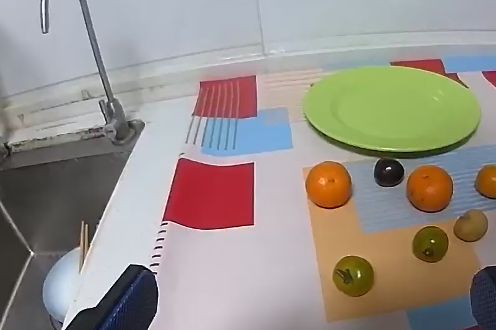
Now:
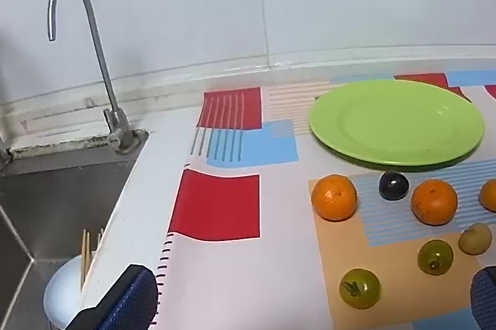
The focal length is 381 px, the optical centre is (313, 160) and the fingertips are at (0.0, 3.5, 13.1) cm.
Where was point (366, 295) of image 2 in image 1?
[359, 282]
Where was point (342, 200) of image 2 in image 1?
[336, 187]
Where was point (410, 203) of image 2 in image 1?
[406, 189]
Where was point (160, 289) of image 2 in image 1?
[158, 285]
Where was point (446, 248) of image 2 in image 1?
[440, 235]
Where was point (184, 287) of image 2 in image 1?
[178, 278]
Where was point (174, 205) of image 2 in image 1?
[168, 194]
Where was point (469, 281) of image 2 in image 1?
[468, 279]
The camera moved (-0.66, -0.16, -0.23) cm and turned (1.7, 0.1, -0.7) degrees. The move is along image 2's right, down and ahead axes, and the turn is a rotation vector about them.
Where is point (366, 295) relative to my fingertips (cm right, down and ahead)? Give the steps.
Match in image 1: (359, 282)
Lens distortion: small
Without the rotation = (359, 282) rotated by (-1.7, -0.1, 0.7) degrees = (357, 295)
Parallax in x = 357 - 366 = -9 px, too small to triangulate
Depth: about 24.9 cm
Right of the camera: about 3.6 cm
Down from the camera: about 9.3 cm
Offset = (right, down, depth) - fingertips = (3.6, 9.3, 24.9) - (0.0, 3.5, 13.1) = (3.6, 5.8, 11.8) cm
Would the fingertips close on that exact spot? no
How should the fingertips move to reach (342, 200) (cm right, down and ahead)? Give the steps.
Match in image 1: (336, 187)
Lens distortion: small
Without the rotation = (336, 187) rotated by (-1.7, -0.1, 0.7) degrees = (335, 199)
Parallax in x = 335 - 342 = -7 px, too small to triangulate
Depth: about 32.0 cm
Right of the camera = (x - centre x) * depth / focal length = (342 - 313) * 32.0 / 381 = 2.4 cm
Down from the camera = (y - centre y) * depth / focal length = (200 - 160) * 32.0 / 381 = 3.4 cm
Offset = (right, down, depth) - fingertips = (2.4, 3.4, 32.0) - (0.0, 3.5, 13.1) = (2.4, -0.1, 18.9) cm
Would the fingertips close on that exact spot? no
